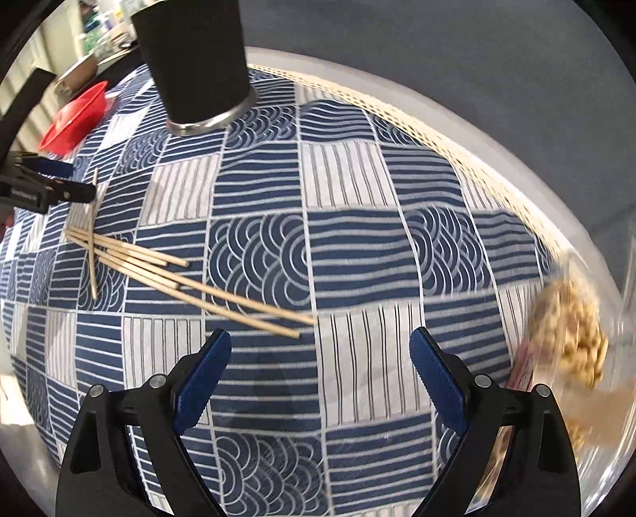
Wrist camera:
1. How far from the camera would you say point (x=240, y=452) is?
approx. 0.122 m
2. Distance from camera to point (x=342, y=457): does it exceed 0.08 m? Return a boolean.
true
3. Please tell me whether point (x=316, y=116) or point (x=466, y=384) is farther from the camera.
point (x=316, y=116)
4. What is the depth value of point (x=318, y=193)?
approx. 0.189 m
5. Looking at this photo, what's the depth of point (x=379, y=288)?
approx. 0.163 m
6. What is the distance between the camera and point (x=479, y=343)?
approx. 0.149 m
